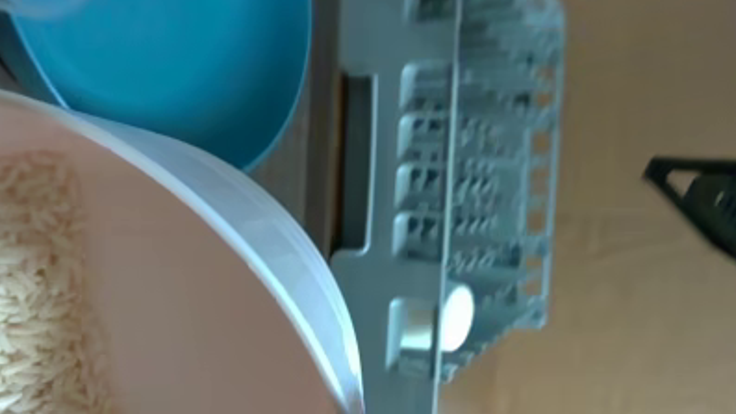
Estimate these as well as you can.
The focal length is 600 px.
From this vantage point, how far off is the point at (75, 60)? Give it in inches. Approx. 11.1 inches
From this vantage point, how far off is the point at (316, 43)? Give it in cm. Approx. 47.2 centimetres
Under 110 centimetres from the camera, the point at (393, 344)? Yes
